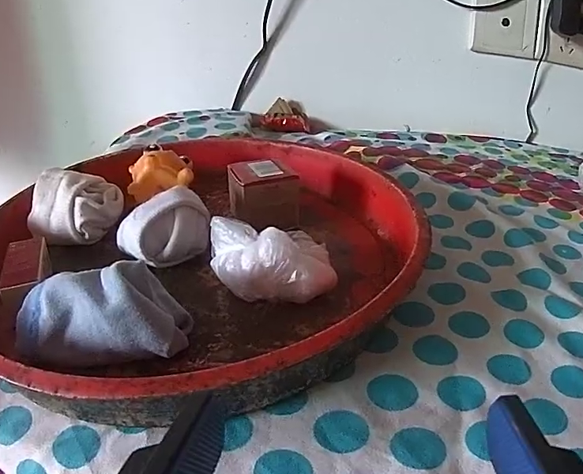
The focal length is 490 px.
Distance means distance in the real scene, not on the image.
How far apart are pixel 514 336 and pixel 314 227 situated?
0.179m

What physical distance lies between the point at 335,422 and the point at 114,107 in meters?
0.597

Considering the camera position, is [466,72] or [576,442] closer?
[576,442]

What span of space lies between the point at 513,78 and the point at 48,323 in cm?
58.3

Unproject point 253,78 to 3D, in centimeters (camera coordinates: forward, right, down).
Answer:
(61.7, -5.3, -20.8)

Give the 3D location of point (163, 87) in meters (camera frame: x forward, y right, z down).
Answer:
(0.639, -0.181, -0.208)

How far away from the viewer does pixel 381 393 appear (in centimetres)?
22.5

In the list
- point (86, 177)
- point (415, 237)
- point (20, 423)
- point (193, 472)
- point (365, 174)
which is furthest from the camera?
point (365, 174)

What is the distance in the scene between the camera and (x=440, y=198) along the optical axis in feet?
1.363

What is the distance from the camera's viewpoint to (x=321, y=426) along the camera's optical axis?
209 mm

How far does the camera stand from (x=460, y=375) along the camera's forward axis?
23.2 cm

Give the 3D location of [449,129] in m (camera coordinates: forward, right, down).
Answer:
(0.607, 0.205, -0.145)

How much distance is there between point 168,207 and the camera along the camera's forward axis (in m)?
0.310

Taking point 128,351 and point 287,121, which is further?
point 287,121

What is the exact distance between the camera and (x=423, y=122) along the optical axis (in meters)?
0.609

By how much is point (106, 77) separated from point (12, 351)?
0.500 metres

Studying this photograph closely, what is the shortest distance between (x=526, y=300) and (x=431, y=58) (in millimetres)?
391

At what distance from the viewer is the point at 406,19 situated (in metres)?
0.550

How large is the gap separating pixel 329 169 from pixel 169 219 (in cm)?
16.5

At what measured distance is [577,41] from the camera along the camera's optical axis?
1.673ft

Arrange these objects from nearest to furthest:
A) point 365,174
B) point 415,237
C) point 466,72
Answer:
1. point 415,237
2. point 365,174
3. point 466,72

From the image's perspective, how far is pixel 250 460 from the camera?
19.2 centimetres

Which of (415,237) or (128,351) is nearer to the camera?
(128,351)
